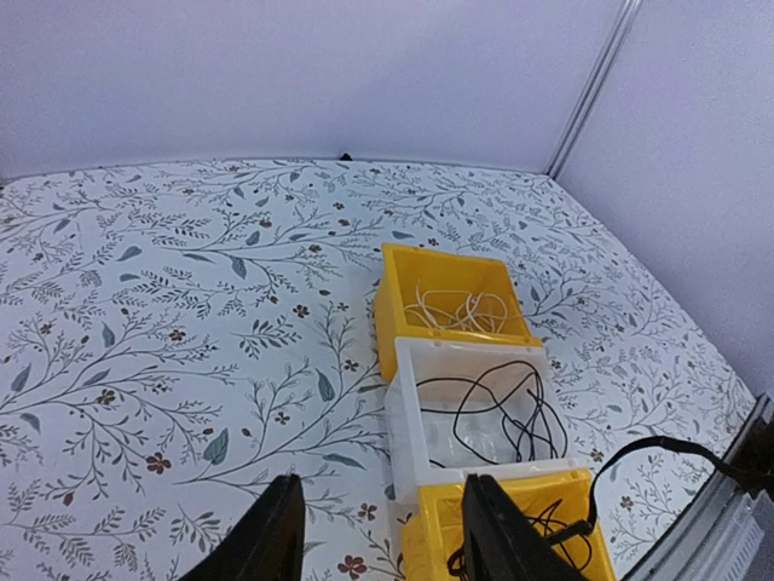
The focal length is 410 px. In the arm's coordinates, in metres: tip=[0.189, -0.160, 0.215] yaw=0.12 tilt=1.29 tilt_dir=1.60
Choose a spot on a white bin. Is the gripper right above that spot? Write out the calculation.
White bin: at (409, 436)
Spot straight below the gripper: (293, 578)
Error right in the image ≈ 0.059 m
Error up in the image ≈ 0.092 m
Image right, in the arm's axes = (cos(yaw), sin(yaw)) = (cos(0.12), sin(0.12)) = (0.993, 0.120)
Image up, in the arm's axes = (-sin(yaw), cos(yaw)) = (-0.120, 0.993)
Move = error right · image right + error up · image up = 0.059 · (0.993, 0.120) + 0.092 · (-0.120, 0.993) = (0.048, 0.098) m
New position = tip + move = (0.189, -0.160) + (0.048, 0.098) = (0.237, -0.062) m
Length of the move = √(0.048² + 0.098²) = 0.109 m
Lined up (within 0.02 m)? 0.109 ≥ 0.02, so no
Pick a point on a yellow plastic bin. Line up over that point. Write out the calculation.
Yellow plastic bin: at (409, 266)
Spot straight below the gripper: (293, 578)
Error right in the image ≈ 0.073 m
Error up in the image ≈ 0.284 m
Image right, in the arm's axes = (cos(yaw), sin(yaw)) = (cos(0.12), sin(0.12)) = (0.993, 0.120)
Image up, in the arm's axes = (-sin(yaw), cos(yaw)) = (-0.120, 0.993)
Move = error right · image right + error up · image up = 0.073 · (0.993, 0.120) + 0.284 · (-0.120, 0.993) = (0.038, 0.291) m
New position = tip + move = (0.189, -0.160) + (0.038, 0.291) = (0.227, 0.131) m
Length of the move = √(0.038² + 0.291²) = 0.293 m
Already lined up (within 0.02 m)? 0.293 ≥ 0.02, so no
